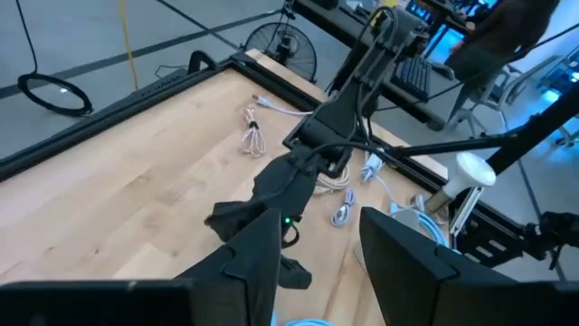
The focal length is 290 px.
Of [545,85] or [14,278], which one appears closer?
[14,278]

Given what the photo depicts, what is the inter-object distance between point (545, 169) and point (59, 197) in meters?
4.655

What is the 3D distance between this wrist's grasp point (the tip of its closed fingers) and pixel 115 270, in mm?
383

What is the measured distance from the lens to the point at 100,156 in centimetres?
48.4

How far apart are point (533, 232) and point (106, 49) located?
97.65 inches

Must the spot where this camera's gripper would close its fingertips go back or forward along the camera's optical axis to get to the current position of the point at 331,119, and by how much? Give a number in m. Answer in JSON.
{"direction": "forward", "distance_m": 0.281}

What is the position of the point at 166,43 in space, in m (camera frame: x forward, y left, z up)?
(2.328, 1.000, 0.983)

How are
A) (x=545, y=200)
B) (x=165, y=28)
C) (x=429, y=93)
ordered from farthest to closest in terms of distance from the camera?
(x=545, y=200)
(x=165, y=28)
(x=429, y=93)

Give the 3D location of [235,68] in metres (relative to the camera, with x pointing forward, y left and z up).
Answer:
(0.834, 0.160, 0.278)

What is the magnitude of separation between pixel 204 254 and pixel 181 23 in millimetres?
2732

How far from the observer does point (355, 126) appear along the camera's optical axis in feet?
1.305

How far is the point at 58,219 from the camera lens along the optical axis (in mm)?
395

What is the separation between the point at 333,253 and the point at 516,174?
141.44 inches

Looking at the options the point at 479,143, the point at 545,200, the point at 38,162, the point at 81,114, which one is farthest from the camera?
the point at 545,200

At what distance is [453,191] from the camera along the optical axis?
663 mm

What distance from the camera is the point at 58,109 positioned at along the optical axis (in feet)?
4.872

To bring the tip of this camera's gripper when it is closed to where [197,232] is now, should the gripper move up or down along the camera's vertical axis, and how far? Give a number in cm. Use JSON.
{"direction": "down", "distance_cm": 8.6}

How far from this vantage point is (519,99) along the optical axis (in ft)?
11.205

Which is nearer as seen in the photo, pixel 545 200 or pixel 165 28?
pixel 165 28

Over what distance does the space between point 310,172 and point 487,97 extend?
11.381 ft

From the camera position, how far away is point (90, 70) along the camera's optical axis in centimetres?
180.5

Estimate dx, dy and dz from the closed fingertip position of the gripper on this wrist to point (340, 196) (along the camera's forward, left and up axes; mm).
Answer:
(538, -97, -49)

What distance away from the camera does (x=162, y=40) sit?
232.6 centimetres

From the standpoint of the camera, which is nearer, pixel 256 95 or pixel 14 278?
pixel 14 278

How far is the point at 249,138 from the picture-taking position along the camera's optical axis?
0.661m

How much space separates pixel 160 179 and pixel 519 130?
75.4 cm

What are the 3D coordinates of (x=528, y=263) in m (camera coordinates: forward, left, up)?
(2.230, -1.826, -0.755)
